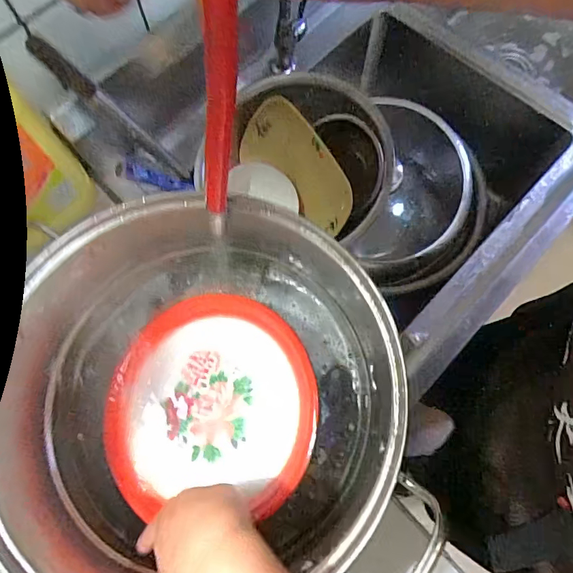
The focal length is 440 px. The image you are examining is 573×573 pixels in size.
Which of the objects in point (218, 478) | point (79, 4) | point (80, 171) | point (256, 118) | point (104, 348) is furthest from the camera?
point (256, 118)

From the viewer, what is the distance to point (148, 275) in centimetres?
52.0

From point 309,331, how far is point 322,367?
0.044 m

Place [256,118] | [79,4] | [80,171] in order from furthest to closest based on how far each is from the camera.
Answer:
[256,118] → [80,171] → [79,4]

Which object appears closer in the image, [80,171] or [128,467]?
[128,467]

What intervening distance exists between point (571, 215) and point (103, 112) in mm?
651

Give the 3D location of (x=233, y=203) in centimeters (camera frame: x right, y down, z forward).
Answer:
(-5.0, -7.8, 41.0)

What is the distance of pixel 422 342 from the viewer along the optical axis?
598mm

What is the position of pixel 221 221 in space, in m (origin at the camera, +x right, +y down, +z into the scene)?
(-0.059, -0.059, 0.400)

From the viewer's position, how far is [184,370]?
50.1 cm

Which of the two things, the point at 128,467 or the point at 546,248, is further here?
the point at 546,248

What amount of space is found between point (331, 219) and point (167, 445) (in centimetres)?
37.3

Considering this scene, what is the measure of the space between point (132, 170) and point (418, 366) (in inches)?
18.16

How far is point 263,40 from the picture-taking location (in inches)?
26.93

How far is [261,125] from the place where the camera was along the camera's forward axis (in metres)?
0.687

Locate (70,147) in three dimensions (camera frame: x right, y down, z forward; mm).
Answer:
(-285, -183, 581)

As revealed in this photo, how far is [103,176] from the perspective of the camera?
0.631 m

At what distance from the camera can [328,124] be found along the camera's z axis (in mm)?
629

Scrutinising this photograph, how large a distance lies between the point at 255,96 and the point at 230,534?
0.590 meters

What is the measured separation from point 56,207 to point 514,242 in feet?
2.021

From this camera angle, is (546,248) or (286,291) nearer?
(286,291)

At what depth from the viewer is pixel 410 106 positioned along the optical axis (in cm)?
72.7

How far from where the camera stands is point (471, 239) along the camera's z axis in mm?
750
